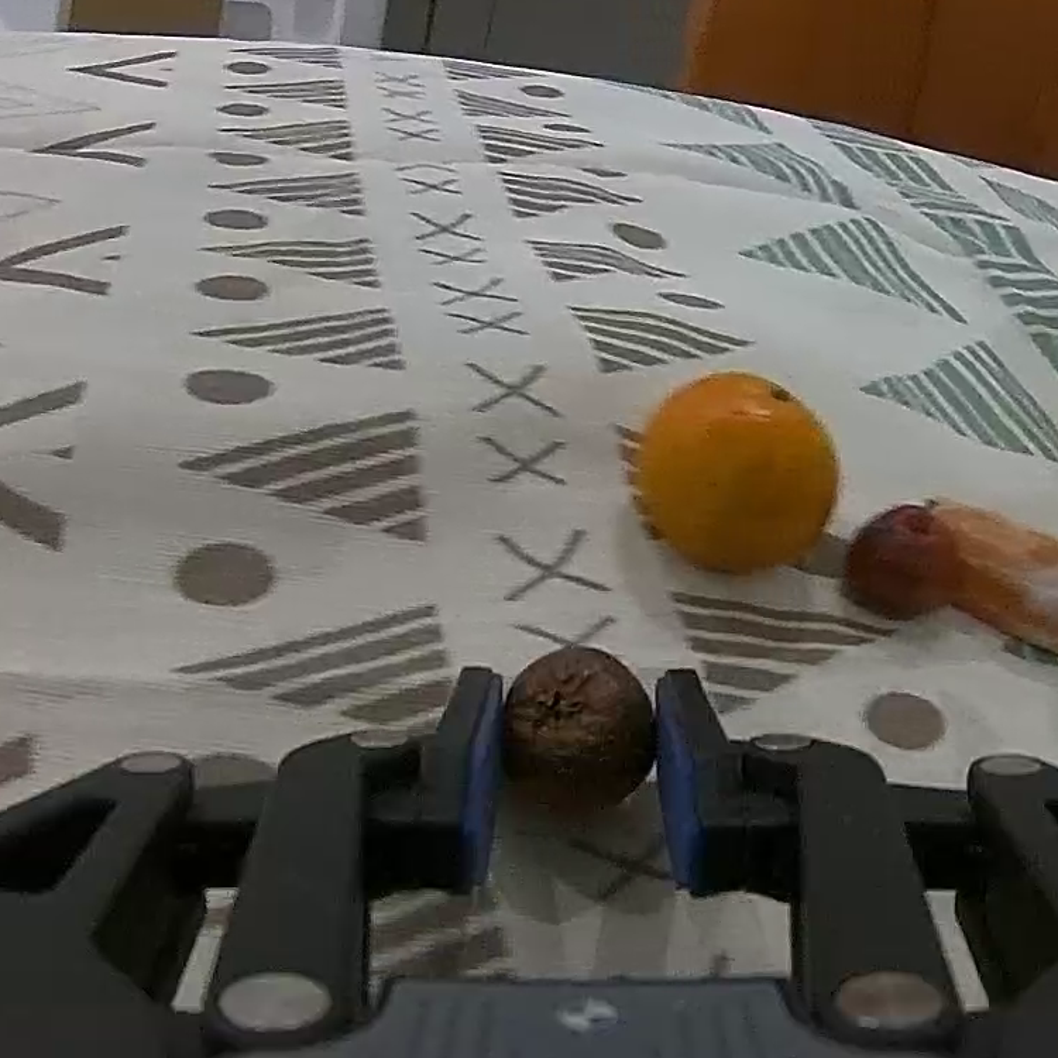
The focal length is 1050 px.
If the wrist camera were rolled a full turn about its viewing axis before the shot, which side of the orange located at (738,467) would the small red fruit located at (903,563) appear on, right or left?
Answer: Right.
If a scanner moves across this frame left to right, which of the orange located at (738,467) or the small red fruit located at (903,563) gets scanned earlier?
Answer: The orange.
